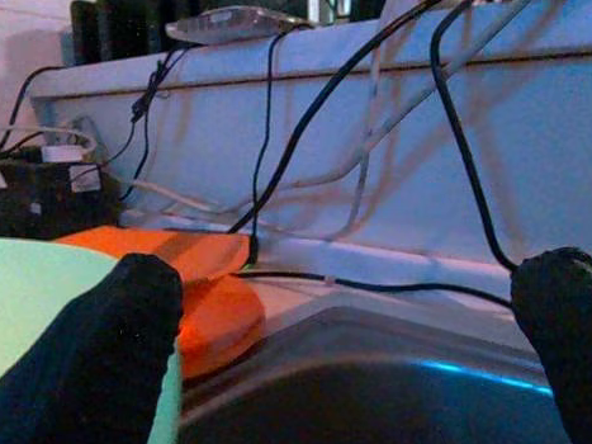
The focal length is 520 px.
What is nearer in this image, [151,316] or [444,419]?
[151,316]

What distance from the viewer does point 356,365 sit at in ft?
1.190

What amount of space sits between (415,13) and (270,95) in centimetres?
18.1

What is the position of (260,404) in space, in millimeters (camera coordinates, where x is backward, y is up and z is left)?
(-329, -119, 23)

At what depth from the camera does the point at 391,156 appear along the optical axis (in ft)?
1.487

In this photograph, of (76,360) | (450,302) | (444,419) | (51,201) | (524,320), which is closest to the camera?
(76,360)

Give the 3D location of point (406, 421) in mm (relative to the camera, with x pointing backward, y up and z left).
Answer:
(-360, -144, -80)

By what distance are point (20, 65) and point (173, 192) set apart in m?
0.389

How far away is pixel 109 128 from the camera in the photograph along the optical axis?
76.0cm

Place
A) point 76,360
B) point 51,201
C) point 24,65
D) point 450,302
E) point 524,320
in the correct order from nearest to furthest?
point 76,360, point 524,320, point 450,302, point 51,201, point 24,65

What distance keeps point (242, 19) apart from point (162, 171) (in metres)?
0.272

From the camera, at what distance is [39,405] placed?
0.061 metres

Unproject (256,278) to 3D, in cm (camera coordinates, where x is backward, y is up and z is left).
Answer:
(-51.7, -5.7, 3.9)

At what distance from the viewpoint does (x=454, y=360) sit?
0.354 meters

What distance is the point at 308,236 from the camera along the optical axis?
540 mm

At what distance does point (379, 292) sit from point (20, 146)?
60.2 cm

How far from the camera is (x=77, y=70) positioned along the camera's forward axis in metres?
0.762

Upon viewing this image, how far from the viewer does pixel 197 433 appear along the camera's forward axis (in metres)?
0.295

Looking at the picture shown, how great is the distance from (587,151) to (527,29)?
3.70 inches

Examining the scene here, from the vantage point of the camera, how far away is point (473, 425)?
1.125 feet

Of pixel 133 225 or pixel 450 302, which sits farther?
pixel 133 225

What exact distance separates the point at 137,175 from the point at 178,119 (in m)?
0.120

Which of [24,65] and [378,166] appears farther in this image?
[24,65]
